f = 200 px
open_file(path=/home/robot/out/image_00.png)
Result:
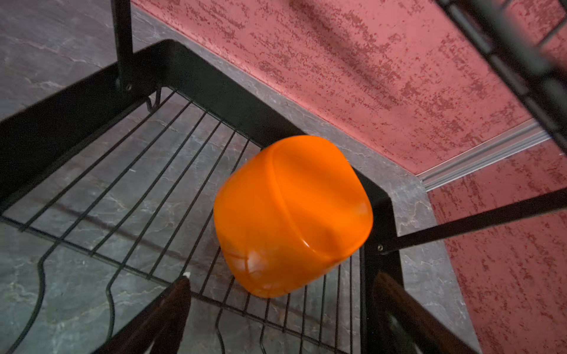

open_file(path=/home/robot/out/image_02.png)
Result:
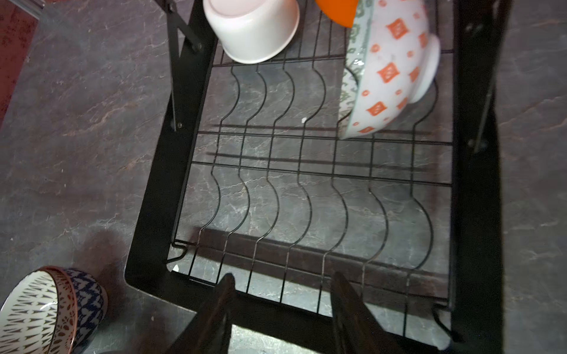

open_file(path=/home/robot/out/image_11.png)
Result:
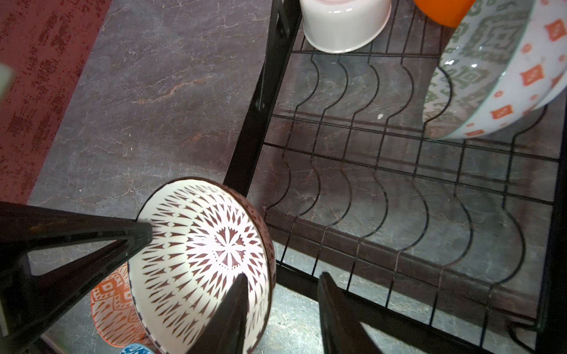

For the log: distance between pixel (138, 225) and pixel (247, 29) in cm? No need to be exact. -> 33
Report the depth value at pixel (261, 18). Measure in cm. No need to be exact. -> 34
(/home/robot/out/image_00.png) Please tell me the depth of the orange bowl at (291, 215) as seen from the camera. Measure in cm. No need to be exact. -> 11
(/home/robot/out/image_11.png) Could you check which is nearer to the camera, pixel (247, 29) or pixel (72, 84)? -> pixel (247, 29)
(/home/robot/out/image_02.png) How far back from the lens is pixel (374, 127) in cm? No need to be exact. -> 16
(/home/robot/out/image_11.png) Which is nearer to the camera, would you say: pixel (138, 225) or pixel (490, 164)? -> pixel (138, 225)
